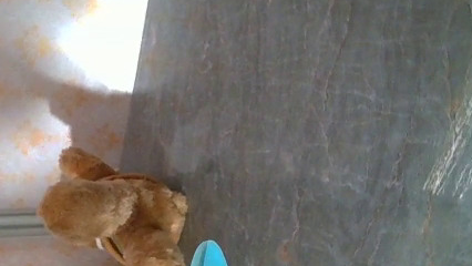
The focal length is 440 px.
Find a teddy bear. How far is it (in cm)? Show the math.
Location: (126, 215)
Opposite edges: (42, 200), (183, 259)
Size in pixels = √((183 - 42)² + (259 - 200)²) = 153 px
Real size ≈ 14.8 cm
Distance = focal length × real size / size in pixels = 440 × 14.8 / 153 = 42.6 cm
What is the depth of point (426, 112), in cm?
25.3
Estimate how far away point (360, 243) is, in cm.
29.4
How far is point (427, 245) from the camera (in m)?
0.25
